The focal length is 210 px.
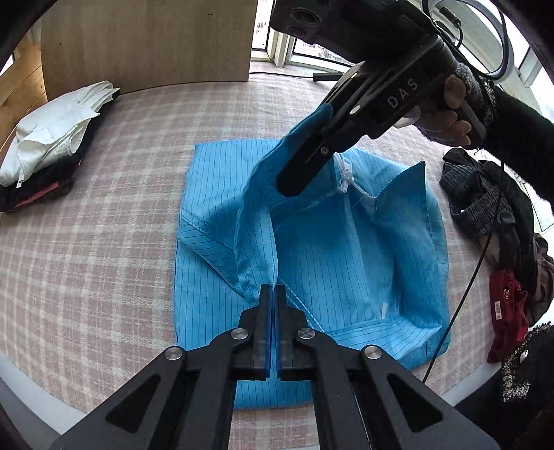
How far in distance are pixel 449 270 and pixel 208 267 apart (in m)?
0.319

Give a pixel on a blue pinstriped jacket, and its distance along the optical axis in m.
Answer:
(346, 249), 0.166 m

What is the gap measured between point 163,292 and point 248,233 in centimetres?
10.5

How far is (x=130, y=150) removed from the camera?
0.233 metres

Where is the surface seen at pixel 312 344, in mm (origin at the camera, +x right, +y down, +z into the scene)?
(15, 41, 70)

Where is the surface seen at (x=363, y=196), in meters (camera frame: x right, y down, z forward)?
(0.083, -0.034, 0.182)

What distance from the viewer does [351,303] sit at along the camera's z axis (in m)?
0.150

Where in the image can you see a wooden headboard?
(149, 42)

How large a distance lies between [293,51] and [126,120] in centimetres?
41.8

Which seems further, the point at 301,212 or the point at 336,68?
the point at 336,68

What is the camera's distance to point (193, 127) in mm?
262

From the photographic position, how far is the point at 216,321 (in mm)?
146

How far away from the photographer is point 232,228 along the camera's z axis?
6.24 inches

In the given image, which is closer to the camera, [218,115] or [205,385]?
[205,385]

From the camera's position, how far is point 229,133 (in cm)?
26.5

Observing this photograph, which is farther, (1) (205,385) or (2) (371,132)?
(2) (371,132)

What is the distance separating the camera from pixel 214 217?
0.157 m

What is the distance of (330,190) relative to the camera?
17.2 centimetres

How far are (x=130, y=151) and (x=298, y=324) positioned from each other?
299mm
